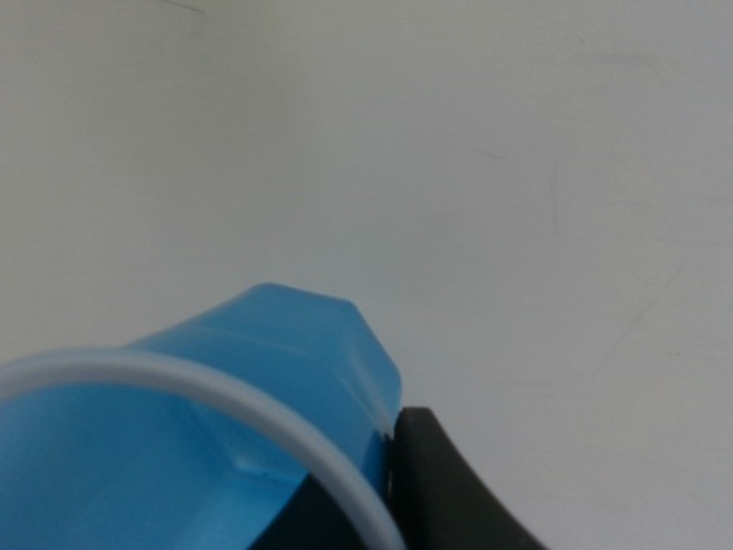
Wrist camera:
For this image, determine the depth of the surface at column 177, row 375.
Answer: The surface at column 177, row 375 appears at a camera distance of 16.2 cm.
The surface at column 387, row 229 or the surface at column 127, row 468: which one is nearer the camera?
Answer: When the surface at column 387, row 229 and the surface at column 127, row 468 are compared by distance to the camera, the closer is the surface at column 127, row 468.
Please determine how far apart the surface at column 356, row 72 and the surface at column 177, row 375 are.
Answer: Taking depth into account, the surface at column 356, row 72 and the surface at column 177, row 375 are 9.5 cm apart.
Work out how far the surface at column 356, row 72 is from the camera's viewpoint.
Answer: The surface at column 356, row 72 sits 19.2 cm from the camera.
